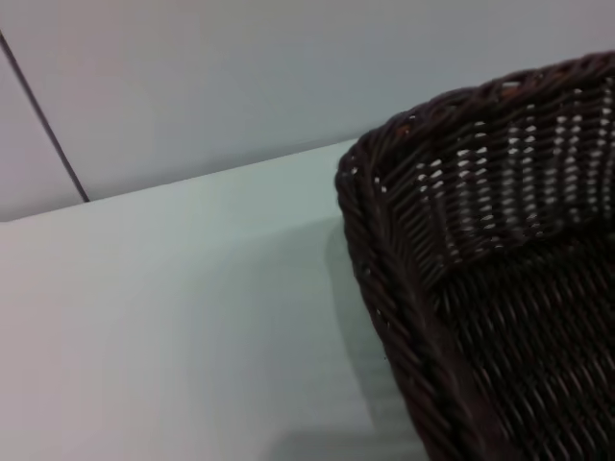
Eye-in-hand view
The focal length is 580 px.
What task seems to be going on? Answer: Possibly reaching toward a basket
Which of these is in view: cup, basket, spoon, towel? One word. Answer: Basket
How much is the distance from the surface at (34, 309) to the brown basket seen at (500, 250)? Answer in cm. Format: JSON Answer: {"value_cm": 27.9}
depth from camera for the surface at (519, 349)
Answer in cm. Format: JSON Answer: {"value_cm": 30.9}
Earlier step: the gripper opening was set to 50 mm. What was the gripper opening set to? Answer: The gripper opening was set to 50 mm.
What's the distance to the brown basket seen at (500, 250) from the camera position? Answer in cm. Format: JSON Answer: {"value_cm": 35.0}
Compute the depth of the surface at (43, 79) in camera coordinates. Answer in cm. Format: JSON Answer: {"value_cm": 34.1}
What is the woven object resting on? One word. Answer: Table
